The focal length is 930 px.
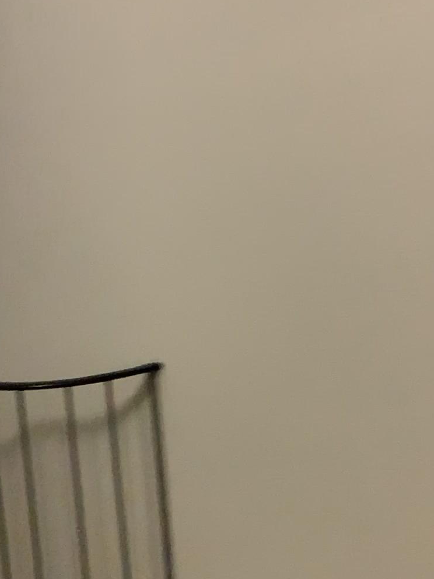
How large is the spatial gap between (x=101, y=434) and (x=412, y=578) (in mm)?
1160

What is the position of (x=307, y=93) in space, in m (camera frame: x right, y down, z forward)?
(0.21, -0.46, 2.18)

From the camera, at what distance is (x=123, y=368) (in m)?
2.76

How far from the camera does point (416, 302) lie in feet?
6.76

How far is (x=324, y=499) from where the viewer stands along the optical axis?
91.4 inches

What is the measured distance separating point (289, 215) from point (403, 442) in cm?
60

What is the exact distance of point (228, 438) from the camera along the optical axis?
2.53 meters

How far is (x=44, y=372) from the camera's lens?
10.1 ft

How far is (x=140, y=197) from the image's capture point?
2623 millimetres

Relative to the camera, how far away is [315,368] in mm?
2284

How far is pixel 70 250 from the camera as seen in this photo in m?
2.87

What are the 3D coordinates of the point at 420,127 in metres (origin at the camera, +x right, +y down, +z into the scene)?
(0.43, -0.34, 1.99)

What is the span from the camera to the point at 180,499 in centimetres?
270

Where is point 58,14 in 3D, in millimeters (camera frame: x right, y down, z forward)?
(-469, -809, 2745)
